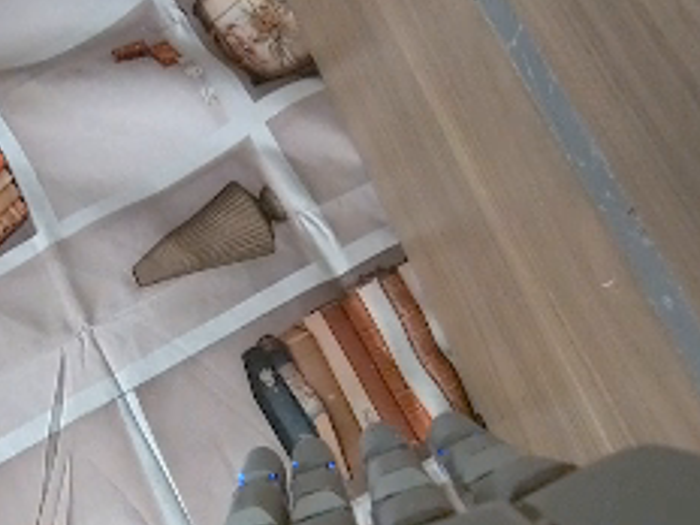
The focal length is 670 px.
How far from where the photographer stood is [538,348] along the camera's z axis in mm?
386

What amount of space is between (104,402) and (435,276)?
0.27 meters

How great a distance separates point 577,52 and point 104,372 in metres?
0.39

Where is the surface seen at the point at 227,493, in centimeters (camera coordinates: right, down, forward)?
(-9.0, 15.6, 46.9)

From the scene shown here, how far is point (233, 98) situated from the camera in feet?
2.03

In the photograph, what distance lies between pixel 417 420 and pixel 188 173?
0.28 m

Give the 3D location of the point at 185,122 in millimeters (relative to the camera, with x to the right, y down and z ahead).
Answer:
(-152, -113, 612)

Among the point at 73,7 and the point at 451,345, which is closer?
the point at 451,345

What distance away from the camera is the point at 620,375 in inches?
12.54

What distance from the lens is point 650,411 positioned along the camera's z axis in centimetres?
30.4

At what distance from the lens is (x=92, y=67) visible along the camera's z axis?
24.99 inches

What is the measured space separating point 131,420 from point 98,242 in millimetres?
155

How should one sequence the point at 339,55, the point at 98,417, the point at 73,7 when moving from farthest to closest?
the point at 73,7 → the point at 339,55 → the point at 98,417

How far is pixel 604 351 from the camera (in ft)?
1.06

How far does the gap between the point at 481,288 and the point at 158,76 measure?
1.186 ft

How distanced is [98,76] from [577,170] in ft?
1.57

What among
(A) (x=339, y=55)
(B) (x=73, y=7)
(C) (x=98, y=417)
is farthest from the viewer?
(B) (x=73, y=7)

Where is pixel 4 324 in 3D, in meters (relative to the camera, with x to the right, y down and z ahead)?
(-0.296, 0.046, 0.530)

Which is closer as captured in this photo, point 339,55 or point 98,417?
point 98,417

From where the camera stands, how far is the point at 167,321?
0.53m

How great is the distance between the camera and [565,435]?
1.282 feet

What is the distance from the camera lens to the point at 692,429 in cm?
28.1
